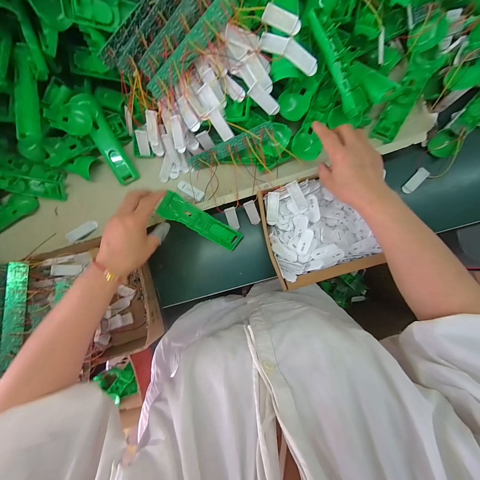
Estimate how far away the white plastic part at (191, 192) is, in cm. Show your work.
Edges: (178, 184), (203, 199)
Real size: about 6.1 cm
Size in the image = sqrt((203 - 178)^2 + (199 - 184)^2) = 29 px
Focal length: about 210 px
Distance = focal length * real size / size in the image = 210 * 6.1 / 29 = 44.2 cm
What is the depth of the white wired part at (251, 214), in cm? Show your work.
Edges: (247, 201), (256, 224)
Real size: about 5.1 cm
Size in the image = sqrt((256 - 247)^2 + (224 - 201)^2) = 25 px
Distance = focal length * real size / size in the image = 210 * 5.1 / 25 = 42.8 cm
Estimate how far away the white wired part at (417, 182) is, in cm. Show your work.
Edges: (403, 193), (426, 169)
Real size: about 6.6 cm
Size in the image = sqrt((426 - 403)^2 + (193 - 169)^2) = 33 px
Distance = focal length * real size / size in the image = 210 * 6.6 / 33 = 42.0 cm
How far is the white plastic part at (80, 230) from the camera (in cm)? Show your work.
Edges: (67, 241), (97, 222)
Real size: about 7.2 cm
Size in the image = sqrt((97 - 67)^2 + (241 - 222)^2) = 36 px
Distance = focal length * real size / size in the image = 210 * 7.2 / 36 = 42.0 cm
